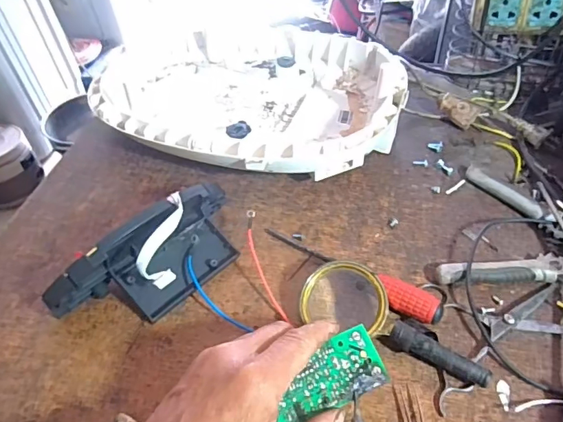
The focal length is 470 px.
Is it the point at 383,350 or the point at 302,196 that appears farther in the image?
the point at 302,196

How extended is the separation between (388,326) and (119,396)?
0.663ft

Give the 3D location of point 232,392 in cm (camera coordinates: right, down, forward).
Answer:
(-2.7, 10.1, 26.0)

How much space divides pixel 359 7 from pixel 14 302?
207.8 centimetres

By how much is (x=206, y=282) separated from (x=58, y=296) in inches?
4.41

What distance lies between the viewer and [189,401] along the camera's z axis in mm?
271

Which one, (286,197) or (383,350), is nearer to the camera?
(383,350)

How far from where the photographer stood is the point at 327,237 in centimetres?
43.7

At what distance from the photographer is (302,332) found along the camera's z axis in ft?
0.991

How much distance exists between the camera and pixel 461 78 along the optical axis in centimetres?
61.1

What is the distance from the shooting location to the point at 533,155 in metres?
0.500

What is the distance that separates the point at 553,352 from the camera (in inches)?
13.75

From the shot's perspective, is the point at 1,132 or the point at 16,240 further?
the point at 1,132

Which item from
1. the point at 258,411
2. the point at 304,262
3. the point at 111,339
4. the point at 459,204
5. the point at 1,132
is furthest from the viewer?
the point at 1,132

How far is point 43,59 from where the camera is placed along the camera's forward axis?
6.017 feet

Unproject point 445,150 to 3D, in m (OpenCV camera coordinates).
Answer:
(0.184, -0.068, 0.519)

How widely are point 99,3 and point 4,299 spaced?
2158 mm

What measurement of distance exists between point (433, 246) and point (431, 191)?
2.93 inches

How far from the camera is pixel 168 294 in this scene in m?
0.390

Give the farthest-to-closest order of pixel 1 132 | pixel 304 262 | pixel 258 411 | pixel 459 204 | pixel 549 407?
pixel 1 132 → pixel 459 204 → pixel 304 262 → pixel 549 407 → pixel 258 411

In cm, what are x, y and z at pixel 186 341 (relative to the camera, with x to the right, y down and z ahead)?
(-7.4, 10.2, 36.9)

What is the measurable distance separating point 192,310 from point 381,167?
24.9 centimetres

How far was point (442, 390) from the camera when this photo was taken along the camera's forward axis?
0.332 meters
